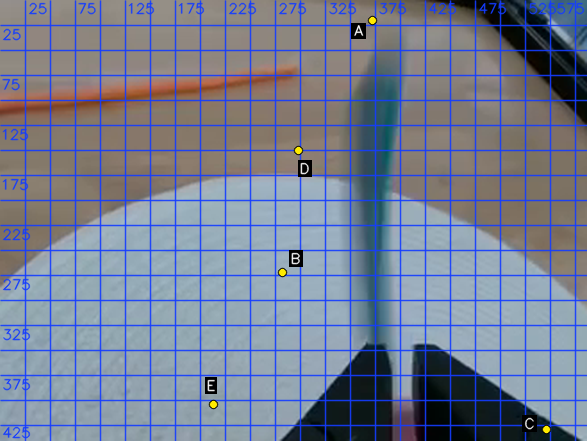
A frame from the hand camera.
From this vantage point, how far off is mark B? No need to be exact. ~239 millimetres
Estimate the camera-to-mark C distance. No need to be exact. ~67 millimetres
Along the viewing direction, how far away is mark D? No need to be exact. ~303 millimetres
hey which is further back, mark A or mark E Mark A
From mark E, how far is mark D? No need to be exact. ~153 millimetres
